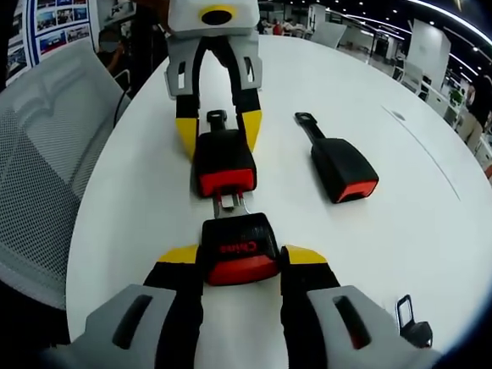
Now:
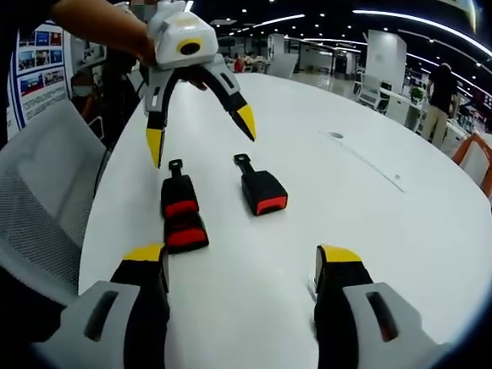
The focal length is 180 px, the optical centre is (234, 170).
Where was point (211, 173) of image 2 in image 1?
[267, 132]
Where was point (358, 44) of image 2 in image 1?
[402, 31]
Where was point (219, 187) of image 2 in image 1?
[281, 152]
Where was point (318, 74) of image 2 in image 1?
[358, 53]
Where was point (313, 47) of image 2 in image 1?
[355, 25]
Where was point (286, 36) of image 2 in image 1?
[328, 9]
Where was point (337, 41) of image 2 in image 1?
[380, 23]
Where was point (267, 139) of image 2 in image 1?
[329, 102]
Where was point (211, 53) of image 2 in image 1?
moved
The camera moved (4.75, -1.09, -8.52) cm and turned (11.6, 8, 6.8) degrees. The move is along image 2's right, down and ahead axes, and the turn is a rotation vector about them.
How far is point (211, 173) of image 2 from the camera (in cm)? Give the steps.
Match in image 1: (267, 132)
Lens distortion: small
Without the rotation = (267, 132) rotated by (-11.6, -8, -6.8) degrees = (239, 167)
Shift in x = 239 - 211 = 28 px
Pixels from centre = 239 - 234 = 5 px
Depth = (focal length * move right - pixels from centre * move ahead) / shift = (180 * 4.75 - 5 * (-8.52)) / 28 = (855 - (-42.6)) / 28 = 897.6 / 28 = 32.1 cm
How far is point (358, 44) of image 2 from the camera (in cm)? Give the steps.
Match in image 1: (402, 31)
Lens distortion: too large to triangulate
Depth ≈ 337.1 cm
